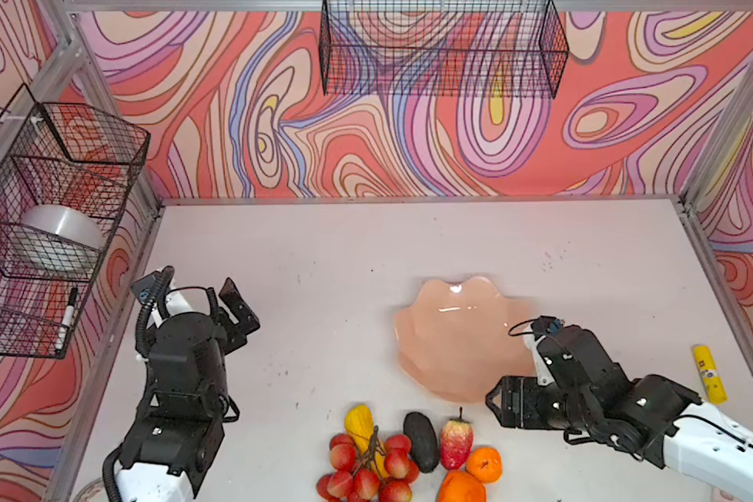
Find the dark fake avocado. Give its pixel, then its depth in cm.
(425, 446), 84.5 cm
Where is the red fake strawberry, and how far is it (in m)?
(456, 435), 0.850 m
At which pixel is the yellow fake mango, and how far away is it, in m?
(359, 420), 0.871 m
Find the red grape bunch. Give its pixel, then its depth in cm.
(356, 480), 79.1 cm
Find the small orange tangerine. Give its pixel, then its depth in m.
(484, 462), 0.832 m
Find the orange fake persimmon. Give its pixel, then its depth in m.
(461, 493), 0.783 m
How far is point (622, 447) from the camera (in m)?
0.580
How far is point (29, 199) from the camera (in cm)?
81.9
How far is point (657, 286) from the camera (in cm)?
110.6
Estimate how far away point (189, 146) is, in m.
1.170
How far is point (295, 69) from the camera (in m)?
1.046
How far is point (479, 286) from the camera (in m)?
1.025
